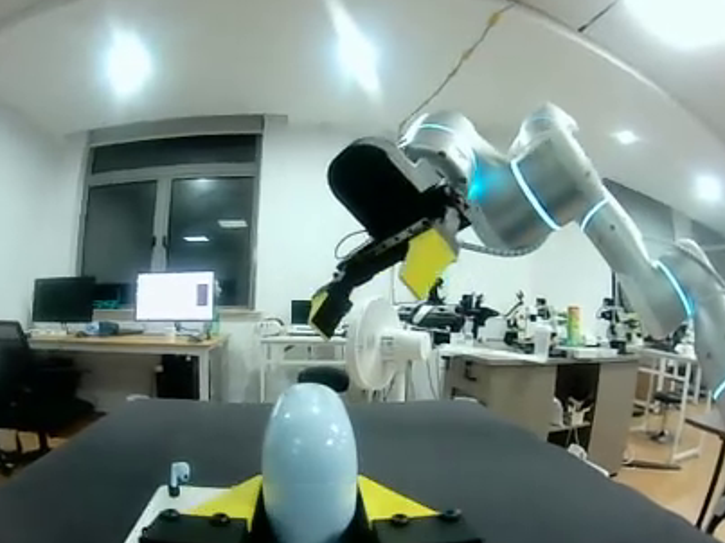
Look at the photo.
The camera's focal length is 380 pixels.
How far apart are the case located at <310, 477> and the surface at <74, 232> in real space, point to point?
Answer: 345.3 cm
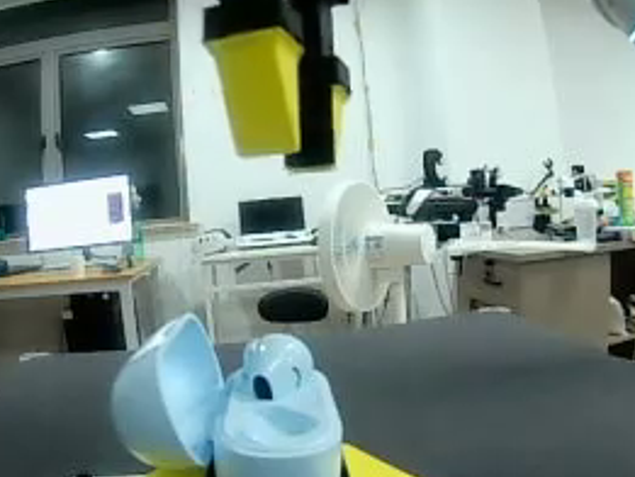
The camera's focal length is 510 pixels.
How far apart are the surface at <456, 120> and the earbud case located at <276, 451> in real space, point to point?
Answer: 274.2 cm
